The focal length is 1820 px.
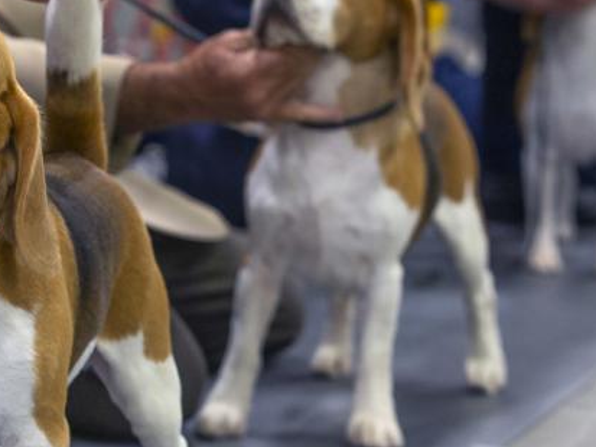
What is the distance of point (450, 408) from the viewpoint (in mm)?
3519

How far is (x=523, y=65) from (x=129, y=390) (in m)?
3.15

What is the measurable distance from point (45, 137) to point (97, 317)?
0.28m

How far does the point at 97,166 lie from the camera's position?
94.3 inches

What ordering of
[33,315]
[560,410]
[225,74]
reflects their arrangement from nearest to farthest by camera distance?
[33,315], [225,74], [560,410]

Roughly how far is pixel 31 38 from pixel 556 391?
1291 millimetres

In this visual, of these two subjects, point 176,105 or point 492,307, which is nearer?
point 176,105

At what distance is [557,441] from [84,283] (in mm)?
1399

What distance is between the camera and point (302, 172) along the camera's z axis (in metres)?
3.16

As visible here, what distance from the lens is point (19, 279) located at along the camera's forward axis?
2.01m

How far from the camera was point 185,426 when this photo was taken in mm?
3283

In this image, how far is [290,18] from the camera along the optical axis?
3012 mm

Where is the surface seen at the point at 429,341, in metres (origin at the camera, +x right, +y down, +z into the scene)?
(0.29, 0.26, 4.04)

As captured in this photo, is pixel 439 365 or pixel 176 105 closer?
pixel 176 105

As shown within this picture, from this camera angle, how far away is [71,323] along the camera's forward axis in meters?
2.10

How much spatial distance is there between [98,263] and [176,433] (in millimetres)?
299

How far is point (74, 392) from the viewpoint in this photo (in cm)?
314

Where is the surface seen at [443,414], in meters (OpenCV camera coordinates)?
(0.28, 0.36, 3.47)

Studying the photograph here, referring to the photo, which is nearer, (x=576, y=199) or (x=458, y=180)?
(x=458, y=180)

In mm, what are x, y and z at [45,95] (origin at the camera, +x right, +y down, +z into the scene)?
(-334, -169, 2397)

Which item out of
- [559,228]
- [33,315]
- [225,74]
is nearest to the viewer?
[33,315]

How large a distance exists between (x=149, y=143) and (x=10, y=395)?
3.60 m

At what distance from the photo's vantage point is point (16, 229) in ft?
6.36
